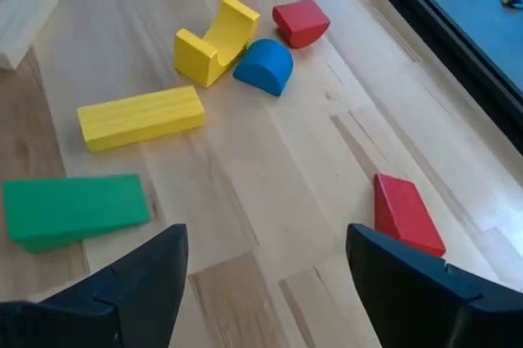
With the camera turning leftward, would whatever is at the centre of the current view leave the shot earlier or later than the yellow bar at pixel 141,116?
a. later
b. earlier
b
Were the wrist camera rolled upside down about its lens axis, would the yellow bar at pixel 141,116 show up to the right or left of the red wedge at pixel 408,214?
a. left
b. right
b
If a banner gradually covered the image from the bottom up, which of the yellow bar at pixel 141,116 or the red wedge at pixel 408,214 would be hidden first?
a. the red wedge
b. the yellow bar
a
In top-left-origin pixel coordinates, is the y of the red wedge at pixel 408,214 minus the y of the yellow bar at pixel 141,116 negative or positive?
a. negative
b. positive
b
